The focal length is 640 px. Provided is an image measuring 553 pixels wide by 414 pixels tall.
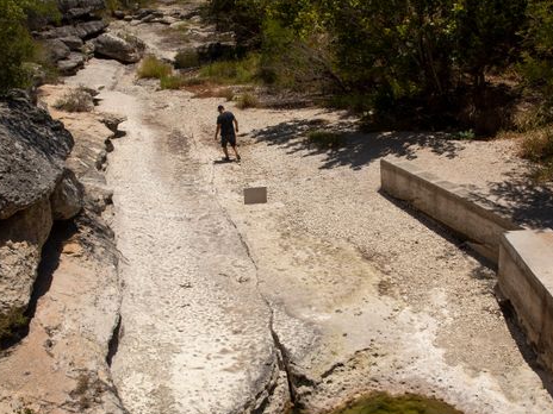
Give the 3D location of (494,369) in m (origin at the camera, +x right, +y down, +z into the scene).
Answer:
(2.85, 2.13, 8.13)

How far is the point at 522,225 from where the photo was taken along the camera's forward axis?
10.3 metres

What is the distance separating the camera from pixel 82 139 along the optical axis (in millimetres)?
16687

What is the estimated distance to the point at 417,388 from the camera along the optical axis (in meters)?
8.10

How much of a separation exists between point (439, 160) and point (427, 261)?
430 cm

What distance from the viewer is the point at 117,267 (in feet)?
34.8

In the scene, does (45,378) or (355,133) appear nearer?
(45,378)

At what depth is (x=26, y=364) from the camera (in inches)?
299

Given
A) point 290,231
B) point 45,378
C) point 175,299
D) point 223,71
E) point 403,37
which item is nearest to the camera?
point 45,378

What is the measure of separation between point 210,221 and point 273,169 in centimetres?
363

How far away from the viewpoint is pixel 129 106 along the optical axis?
78.4 feet

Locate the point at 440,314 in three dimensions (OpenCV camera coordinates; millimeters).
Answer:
(2456, 1616, 9363)

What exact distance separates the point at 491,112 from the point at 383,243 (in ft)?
21.9

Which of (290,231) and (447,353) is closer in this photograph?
(447,353)

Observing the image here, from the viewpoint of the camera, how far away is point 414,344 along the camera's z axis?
8763 millimetres

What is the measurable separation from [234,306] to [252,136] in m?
10.2

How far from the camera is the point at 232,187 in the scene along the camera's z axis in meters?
15.0

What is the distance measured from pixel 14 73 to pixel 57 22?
76.0 feet

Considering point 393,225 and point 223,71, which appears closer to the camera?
point 393,225

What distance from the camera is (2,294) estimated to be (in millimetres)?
8052

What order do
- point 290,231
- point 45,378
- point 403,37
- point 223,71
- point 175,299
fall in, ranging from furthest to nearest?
1. point 223,71
2. point 403,37
3. point 290,231
4. point 175,299
5. point 45,378

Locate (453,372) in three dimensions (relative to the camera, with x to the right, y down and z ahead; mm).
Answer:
(2325, 2183, 8172)

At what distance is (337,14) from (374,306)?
9990 millimetres
